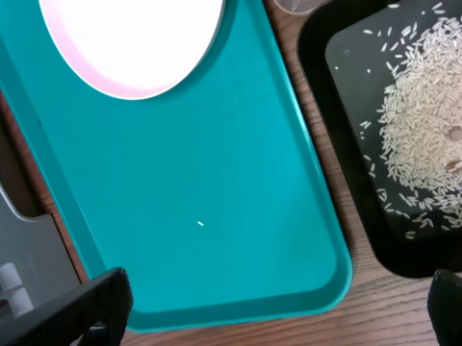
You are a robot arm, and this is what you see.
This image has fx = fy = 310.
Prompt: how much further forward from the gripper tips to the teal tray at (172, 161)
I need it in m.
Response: ~0.203 meters

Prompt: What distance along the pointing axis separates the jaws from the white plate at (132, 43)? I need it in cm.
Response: ~22.5 centimeters

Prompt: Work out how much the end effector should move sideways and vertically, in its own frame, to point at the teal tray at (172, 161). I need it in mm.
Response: Left 102 millimeters, then down 44 millimeters

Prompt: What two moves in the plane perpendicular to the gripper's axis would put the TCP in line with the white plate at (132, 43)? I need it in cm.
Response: Left 13.1 centimeters, then up 6.0 centimeters

